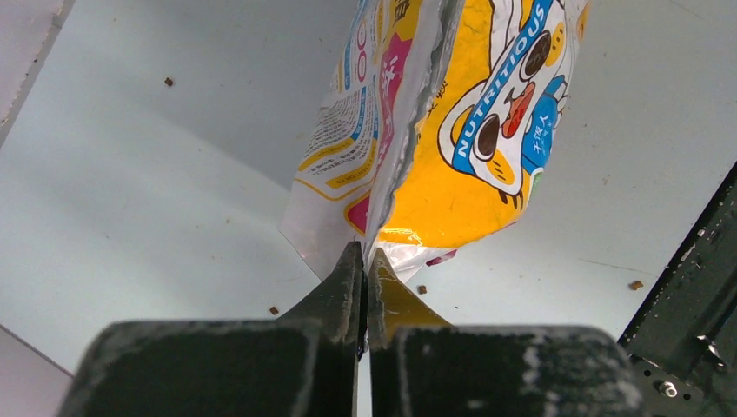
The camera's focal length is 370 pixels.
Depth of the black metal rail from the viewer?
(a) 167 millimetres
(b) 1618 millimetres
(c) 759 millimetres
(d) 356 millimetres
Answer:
d
